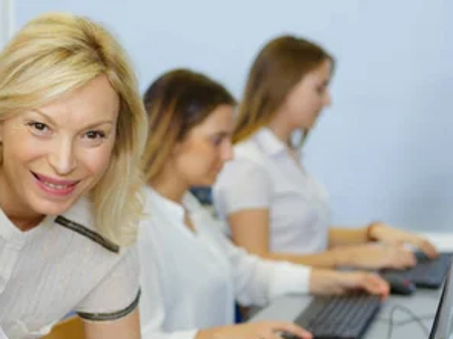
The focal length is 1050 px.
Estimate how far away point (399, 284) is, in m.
2.74
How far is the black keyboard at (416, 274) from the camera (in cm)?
298.4
